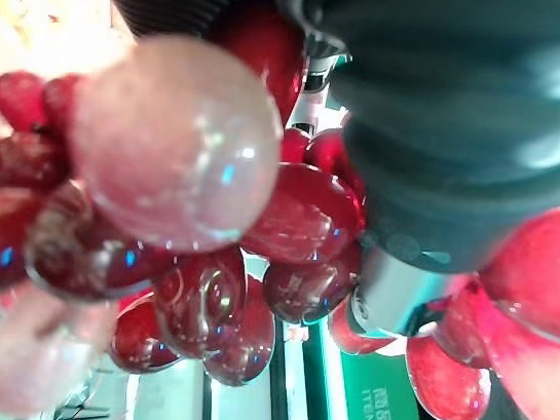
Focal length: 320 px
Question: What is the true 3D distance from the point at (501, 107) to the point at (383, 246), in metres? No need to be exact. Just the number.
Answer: 0.03

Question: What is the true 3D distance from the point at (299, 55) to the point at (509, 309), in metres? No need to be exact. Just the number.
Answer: 0.07

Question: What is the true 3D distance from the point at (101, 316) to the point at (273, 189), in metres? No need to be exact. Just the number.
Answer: 0.05

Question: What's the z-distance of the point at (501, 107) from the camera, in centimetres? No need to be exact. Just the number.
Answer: 4

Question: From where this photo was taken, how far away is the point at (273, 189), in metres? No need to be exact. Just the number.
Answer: 0.07

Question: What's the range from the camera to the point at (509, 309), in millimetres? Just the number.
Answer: 62

